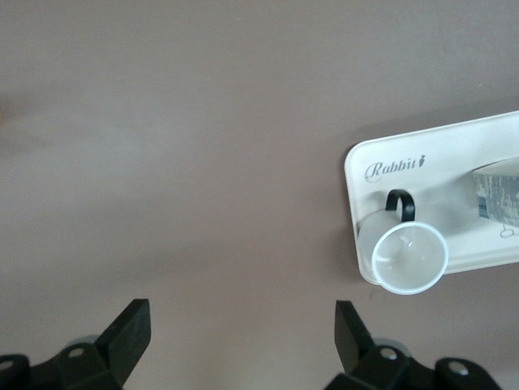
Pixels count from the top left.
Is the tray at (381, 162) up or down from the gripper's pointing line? up
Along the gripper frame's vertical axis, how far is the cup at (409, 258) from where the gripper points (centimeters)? 5.4 centimeters down
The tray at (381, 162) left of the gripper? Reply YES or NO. NO
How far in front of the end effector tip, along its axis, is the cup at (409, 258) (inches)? 11.8 inches
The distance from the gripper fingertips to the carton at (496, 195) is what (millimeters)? 392 millimeters
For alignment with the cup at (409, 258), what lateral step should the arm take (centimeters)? 23.1 centimeters right
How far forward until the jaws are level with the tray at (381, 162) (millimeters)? 295 millimeters
